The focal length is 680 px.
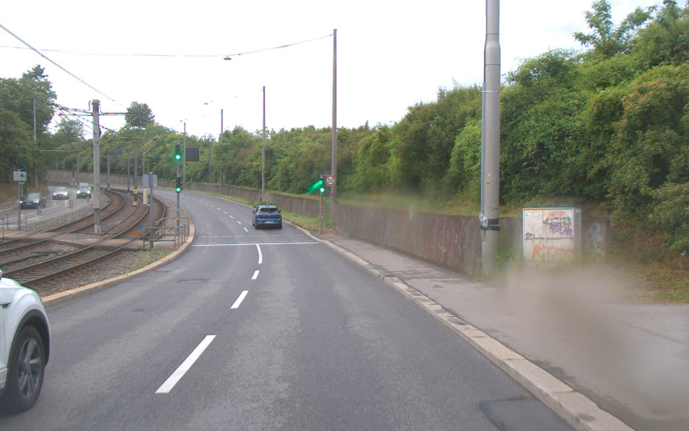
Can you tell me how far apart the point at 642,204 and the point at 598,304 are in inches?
223

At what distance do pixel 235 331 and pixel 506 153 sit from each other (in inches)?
424

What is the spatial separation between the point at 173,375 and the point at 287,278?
1068 centimetres

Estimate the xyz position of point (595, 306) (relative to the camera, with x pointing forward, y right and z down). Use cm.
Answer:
(1048, 384, 133)

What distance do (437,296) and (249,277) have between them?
706 cm

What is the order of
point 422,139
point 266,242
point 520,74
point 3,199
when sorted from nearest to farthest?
point 520,74, point 422,139, point 266,242, point 3,199

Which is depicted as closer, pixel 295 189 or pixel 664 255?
pixel 664 255

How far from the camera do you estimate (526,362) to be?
6.75 m

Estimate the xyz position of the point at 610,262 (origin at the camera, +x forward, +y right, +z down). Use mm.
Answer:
(14337, 5578, 940)

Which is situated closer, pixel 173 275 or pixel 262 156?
pixel 173 275

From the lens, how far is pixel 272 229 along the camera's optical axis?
4328cm

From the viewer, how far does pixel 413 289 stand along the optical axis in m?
13.7

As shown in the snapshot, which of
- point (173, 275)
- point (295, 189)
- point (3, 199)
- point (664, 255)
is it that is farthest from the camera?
point (3, 199)

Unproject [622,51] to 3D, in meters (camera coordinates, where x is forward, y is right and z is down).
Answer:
(18.86, 7.64, -4.30)

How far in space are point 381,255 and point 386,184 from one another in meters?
14.5

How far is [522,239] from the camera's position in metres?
15.6

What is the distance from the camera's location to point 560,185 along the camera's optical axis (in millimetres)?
17160

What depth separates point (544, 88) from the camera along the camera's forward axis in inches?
696

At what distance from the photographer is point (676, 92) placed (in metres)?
13.4

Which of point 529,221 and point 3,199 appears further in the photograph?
point 3,199

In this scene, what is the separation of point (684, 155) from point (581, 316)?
544 centimetres

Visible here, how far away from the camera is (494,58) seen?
15.4 meters

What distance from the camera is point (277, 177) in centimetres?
6979
